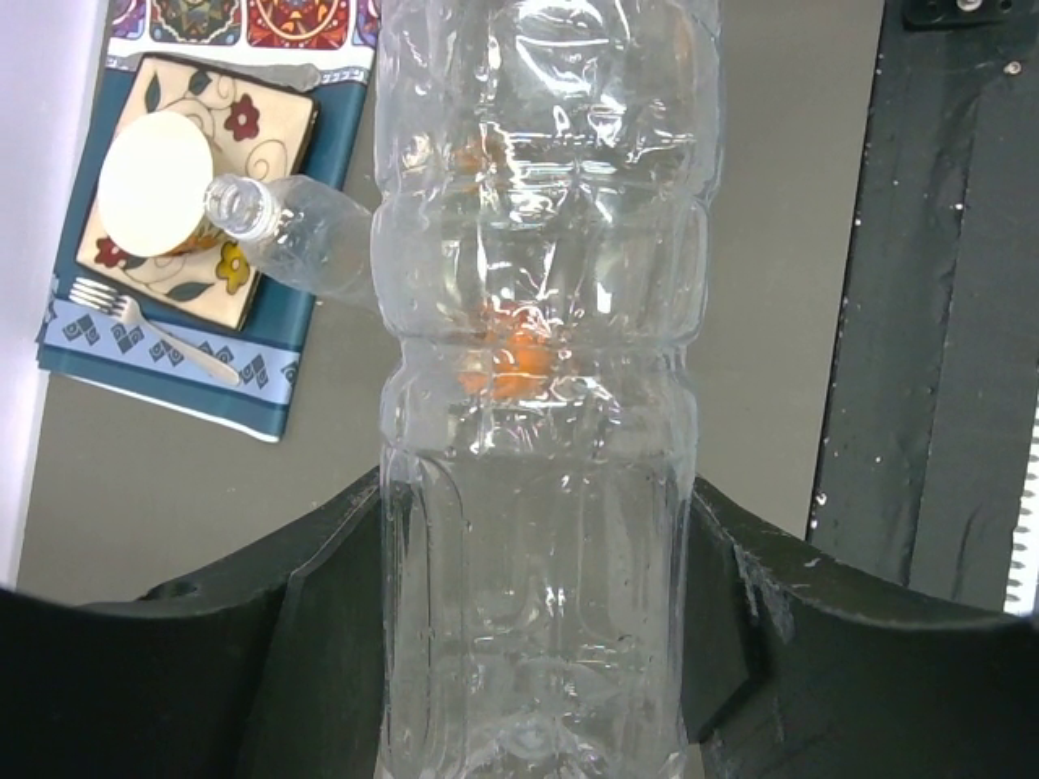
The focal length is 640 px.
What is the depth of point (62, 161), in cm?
63.5
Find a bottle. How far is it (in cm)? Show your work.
Location: (297, 228)
Edge pixels: (280, 281), (313, 181)
Size in pixels = sqrt((313 - 280)**2 + (281 - 181)**2) = 105 px
True size ~ 6.0 cm
Depth = focal length * true size / size in pixels = 640 * 6.0 / 105 = 36.6 cm
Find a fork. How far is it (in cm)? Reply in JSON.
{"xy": [88, 292], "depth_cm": 60.0}
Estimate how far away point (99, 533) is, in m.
0.60
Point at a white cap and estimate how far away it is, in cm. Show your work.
Location: (156, 174)
Edge pixels: (135, 255), (173, 112)
Size in pixels = sqrt((173 - 135)**2 + (255 - 112)**2) = 148 px
True size ~ 11.7 cm
Depth = focal length * true size / size in pixels = 640 * 11.7 / 148 = 50.6 cm
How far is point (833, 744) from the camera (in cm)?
6.5
